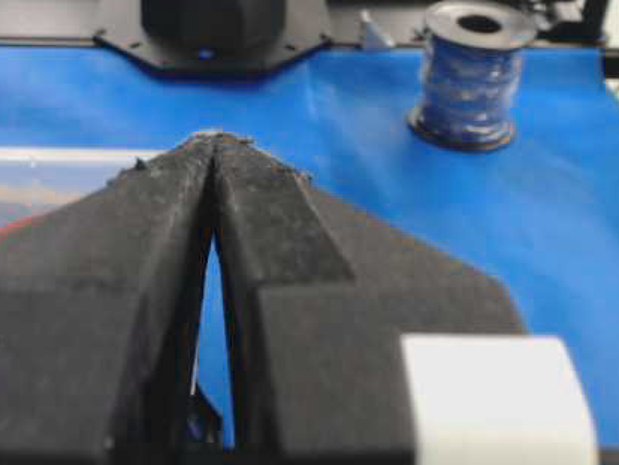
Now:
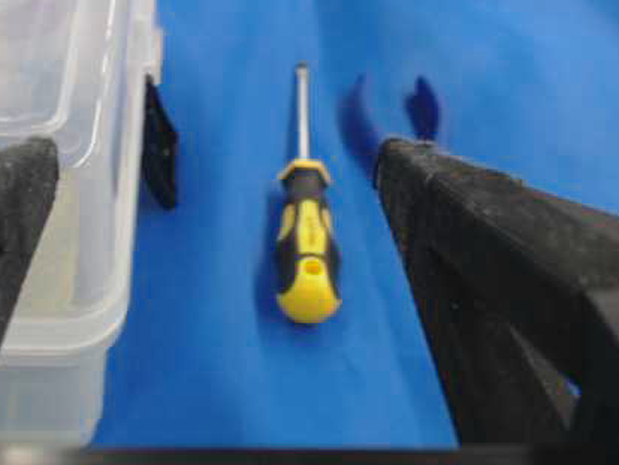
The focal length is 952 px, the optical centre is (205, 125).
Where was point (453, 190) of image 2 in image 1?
on the gripper
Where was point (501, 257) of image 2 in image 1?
on the gripper
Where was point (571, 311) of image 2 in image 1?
on the gripper
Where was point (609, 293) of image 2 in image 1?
on the gripper
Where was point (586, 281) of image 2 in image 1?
on the gripper
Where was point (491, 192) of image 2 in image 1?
on the gripper
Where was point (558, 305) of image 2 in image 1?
on the gripper
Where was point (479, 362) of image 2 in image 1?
on the gripper
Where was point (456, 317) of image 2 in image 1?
on the gripper
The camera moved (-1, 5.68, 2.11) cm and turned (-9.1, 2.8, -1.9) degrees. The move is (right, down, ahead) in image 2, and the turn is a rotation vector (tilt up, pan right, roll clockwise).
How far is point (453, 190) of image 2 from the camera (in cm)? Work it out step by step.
Same point in image 1: it moves with the camera, so can't triangulate
Estimated depth ≈ 12.8 cm
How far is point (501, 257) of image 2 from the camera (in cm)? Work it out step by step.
Same point in image 1: it moves with the camera, so can't triangulate
Estimated depth ≈ 10.9 cm
